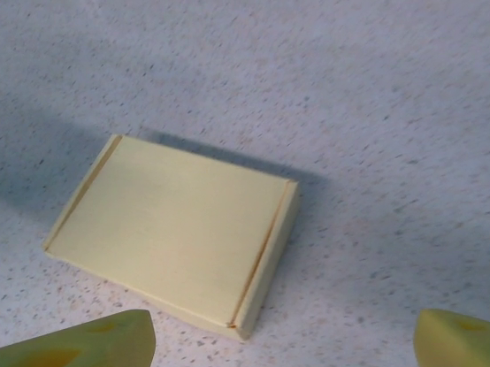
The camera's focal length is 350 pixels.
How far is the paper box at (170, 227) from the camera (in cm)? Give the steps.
Real span ≈ 10.3 cm
Edge pixels: (144, 296), (199, 155)
Span in the image = √((199 − 144)² + (296 − 155)²) = 151 px
Depth = focal length × real span / span in the image = 350 × 10.3 / 151 = 23.9 cm
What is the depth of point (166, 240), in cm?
22.6
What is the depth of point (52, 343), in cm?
7.2
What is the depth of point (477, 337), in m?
0.072
